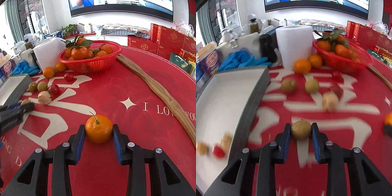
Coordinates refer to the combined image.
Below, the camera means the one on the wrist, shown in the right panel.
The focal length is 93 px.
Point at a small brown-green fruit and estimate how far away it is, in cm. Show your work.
Pixel: (301, 130)
Edges: (301, 119), (301, 140)
Apparent span = 140 - 119 = 21 px
Physical span ≈ 2.5 cm
Depth = focal length · physical span / apparent span = 93 · 2.5 / 21 = 11.1 cm
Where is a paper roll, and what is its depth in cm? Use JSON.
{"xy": [295, 45], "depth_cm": 16.1}
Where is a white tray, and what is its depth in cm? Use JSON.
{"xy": [227, 96], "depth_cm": 16.4}
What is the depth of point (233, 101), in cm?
15.6
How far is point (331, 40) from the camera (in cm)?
17.5
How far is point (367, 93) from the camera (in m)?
0.162
